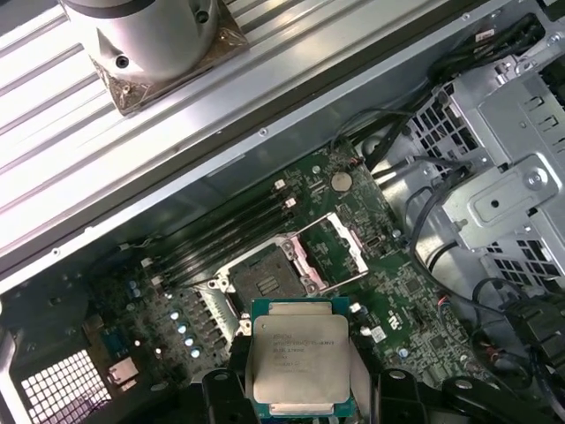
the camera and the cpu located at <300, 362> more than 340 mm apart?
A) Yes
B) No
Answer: B
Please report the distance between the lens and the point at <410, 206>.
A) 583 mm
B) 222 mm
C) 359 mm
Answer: C
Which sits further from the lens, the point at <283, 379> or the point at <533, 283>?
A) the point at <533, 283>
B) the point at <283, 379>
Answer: A
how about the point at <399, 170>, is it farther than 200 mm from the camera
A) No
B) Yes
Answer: B
